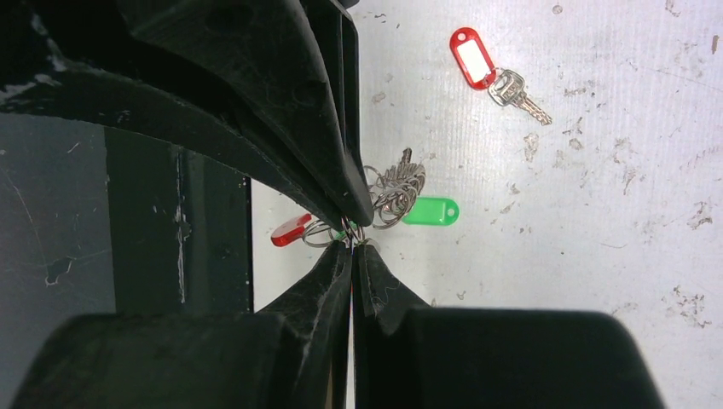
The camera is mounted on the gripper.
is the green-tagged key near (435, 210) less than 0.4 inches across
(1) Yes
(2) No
2

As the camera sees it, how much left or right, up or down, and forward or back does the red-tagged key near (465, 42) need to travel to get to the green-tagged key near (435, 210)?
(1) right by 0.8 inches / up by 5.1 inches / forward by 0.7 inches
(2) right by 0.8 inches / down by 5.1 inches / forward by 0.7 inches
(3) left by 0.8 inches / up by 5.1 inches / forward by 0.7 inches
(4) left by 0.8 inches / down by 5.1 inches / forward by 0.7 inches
4

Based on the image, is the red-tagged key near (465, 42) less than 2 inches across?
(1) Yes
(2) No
1

